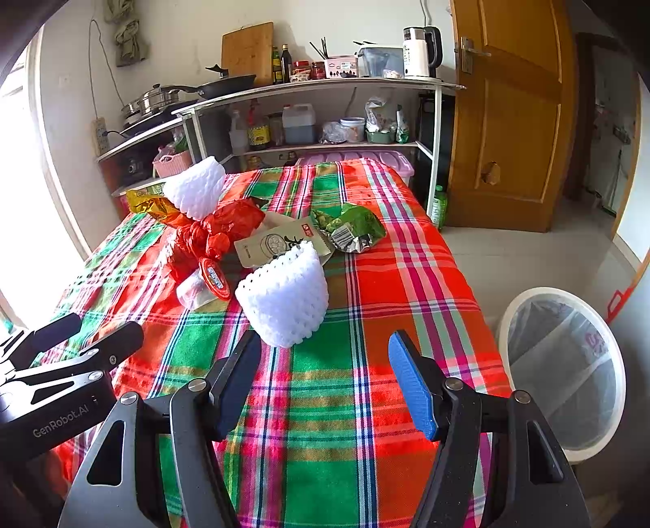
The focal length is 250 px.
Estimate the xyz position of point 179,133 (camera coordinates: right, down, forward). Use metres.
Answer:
(-0.672, -0.652, 0.892)

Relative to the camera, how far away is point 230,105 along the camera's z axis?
3.497 ft

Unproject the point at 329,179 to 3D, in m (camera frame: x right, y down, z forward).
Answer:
(0.011, -0.166, 0.421)

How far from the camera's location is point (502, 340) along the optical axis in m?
0.21

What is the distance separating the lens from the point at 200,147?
2.999ft

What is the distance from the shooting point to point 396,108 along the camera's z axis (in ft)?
3.27

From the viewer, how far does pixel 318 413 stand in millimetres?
142

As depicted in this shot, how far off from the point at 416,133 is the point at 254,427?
1.41 metres

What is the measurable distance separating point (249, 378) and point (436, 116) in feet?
3.44

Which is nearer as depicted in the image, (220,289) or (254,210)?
(220,289)

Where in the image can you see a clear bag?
(565, 366)

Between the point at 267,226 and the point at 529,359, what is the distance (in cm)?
44.5

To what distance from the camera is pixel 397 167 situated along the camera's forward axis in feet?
3.30

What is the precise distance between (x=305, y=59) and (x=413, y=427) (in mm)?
1487

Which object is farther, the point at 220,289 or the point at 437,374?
the point at 220,289

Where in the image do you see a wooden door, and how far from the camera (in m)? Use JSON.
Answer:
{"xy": [508, 122], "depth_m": 0.768}

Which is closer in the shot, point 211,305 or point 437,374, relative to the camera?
point 437,374

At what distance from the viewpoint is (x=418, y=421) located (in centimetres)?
7.3

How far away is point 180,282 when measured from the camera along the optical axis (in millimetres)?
234
